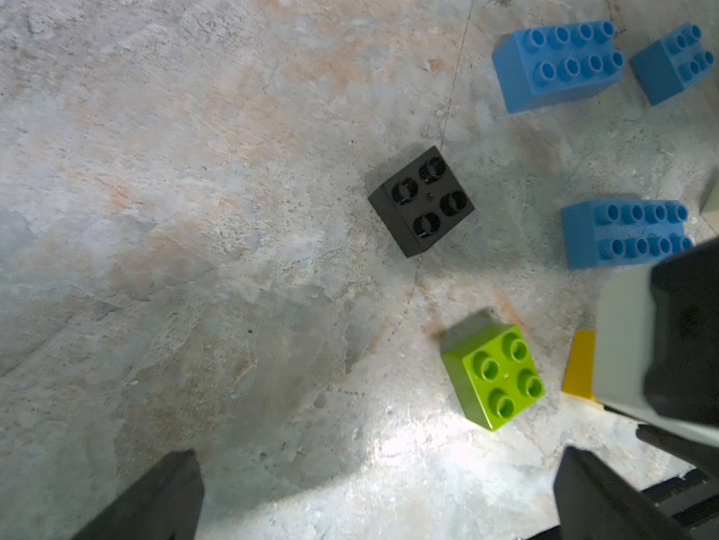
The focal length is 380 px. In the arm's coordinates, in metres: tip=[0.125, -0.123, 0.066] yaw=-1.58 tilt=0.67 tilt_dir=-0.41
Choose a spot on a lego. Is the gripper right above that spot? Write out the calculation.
Lego: pixel (622, 231)
Spot straight below the gripper: (331, 407)
Gap right in the picture ≈ 0.145 m
Gap up in the picture ≈ 0.073 m
Picture right, in the arm's axes = (cos(yaw), sin(yaw)) = (cos(-1.58), sin(-1.58)) = (-0.009, -1.000)
Picture up, in the arm's axes = (-sin(yaw), cos(yaw)) = (1.000, -0.009)
Move = gap right * picture right + gap up * picture up = 0.145 * (-0.009, -1.000) + 0.073 * (1.000, -0.009) = (0.072, -0.146) m
Target = tip + move = (0.125, -0.123) + (0.072, -0.146) = (0.197, -0.269) m
Distance to move = sqrt(0.072^2 + (-0.146)^2) = 0.163 m
Lined up (within 0.02 m)? 0.163 >= 0.02, so no
